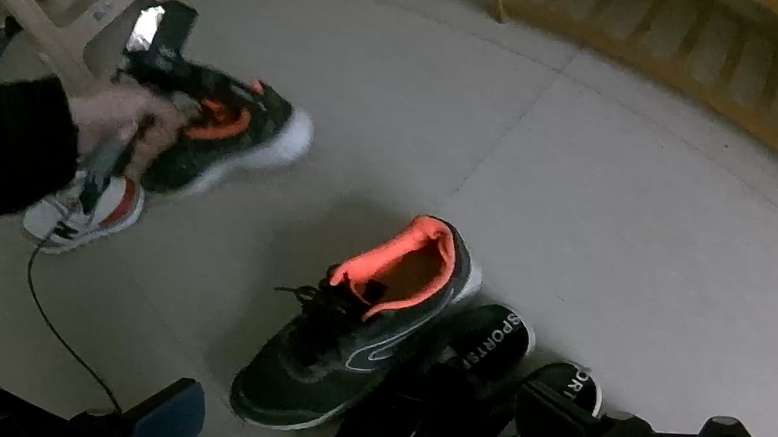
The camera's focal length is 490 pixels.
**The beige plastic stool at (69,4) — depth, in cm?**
104

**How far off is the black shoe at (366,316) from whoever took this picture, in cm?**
43

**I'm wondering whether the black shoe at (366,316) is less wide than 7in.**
Yes.

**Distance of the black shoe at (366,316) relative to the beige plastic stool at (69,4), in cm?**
129

